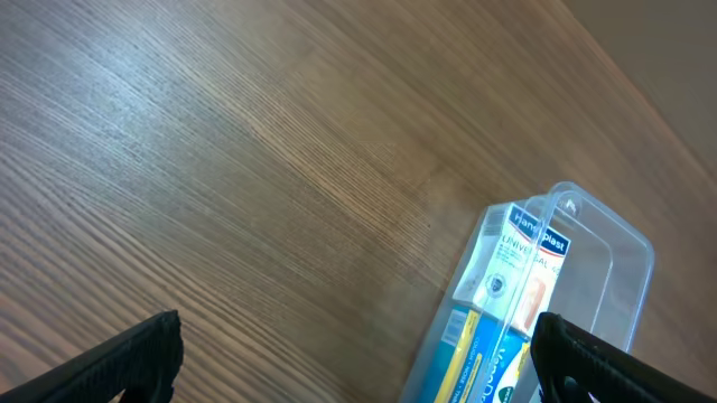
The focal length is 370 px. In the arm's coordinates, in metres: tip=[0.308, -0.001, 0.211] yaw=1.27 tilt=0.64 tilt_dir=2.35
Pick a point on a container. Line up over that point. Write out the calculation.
Container: at (601, 286)
Going straight down, the gripper lands at: (268, 266)
Error right in the image ≈ 0.289 m
Error up in the image ≈ -0.016 m
Image right, in the arm's axes = (cos(yaw), sin(yaw)) = (cos(1.27), sin(1.27)) = (0.296, 0.955)
Image up, in the arm's axes = (-sin(yaw), cos(yaw)) = (-0.955, 0.296)
Move = error right * image right + error up * image up = 0.289 * (0.296, 0.955) + (-0.016) * (-0.955, 0.296) = (0.101, 0.271) m
Target = tip + move = (0.308, -0.001) + (0.101, 0.271) = (0.409, 0.270) m
Distance to move = sqrt(0.101^2 + 0.271^2) = 0.289 m
Lined up before moving (within 0.02 m)? 0.289 >= 0.02, so no
